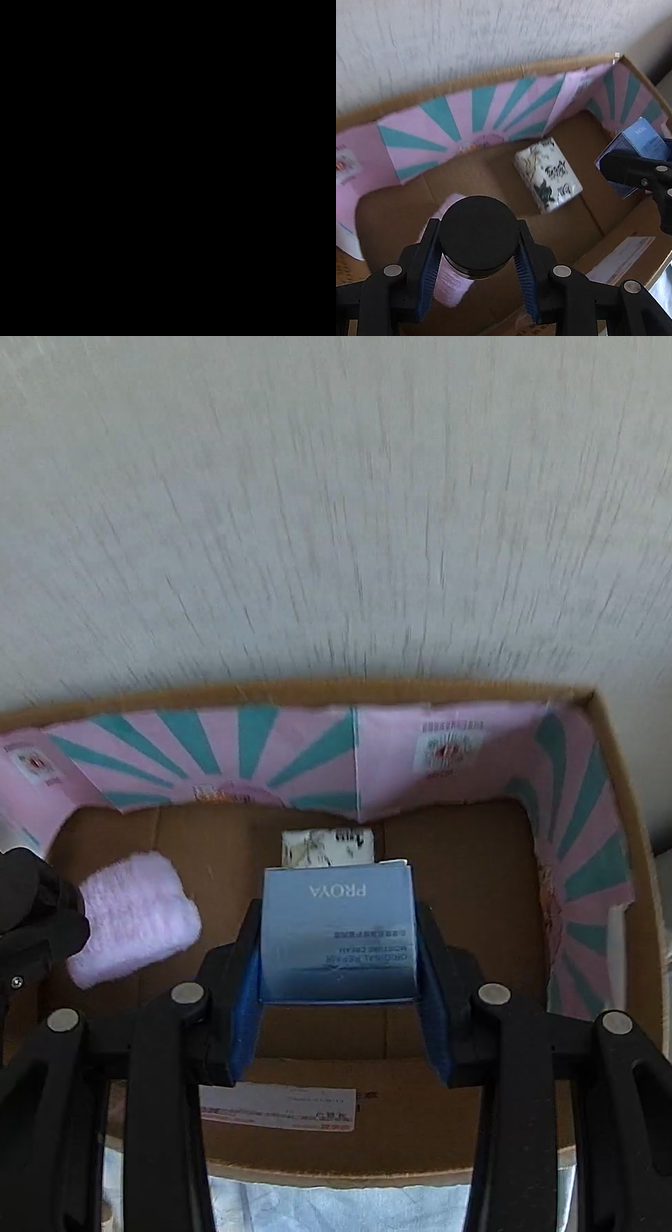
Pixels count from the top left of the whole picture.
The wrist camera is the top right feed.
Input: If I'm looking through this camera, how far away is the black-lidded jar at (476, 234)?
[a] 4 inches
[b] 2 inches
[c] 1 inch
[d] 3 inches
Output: [a] 4 inches
